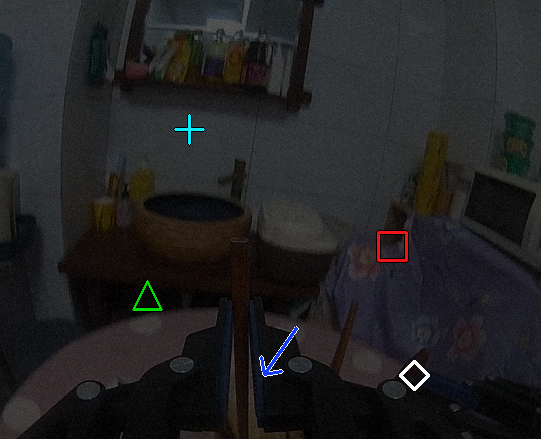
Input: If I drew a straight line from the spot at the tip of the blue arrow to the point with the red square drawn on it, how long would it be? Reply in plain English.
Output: Approximately 1130 mm.
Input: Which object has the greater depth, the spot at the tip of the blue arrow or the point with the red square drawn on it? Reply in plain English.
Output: The farther one is the point with the red square drawn on it.
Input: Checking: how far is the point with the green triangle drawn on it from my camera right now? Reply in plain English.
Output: Depth: 962 mm.
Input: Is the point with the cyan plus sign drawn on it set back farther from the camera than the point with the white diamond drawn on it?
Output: Yes.
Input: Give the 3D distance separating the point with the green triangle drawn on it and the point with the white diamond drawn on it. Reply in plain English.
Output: About 966 mm apart.
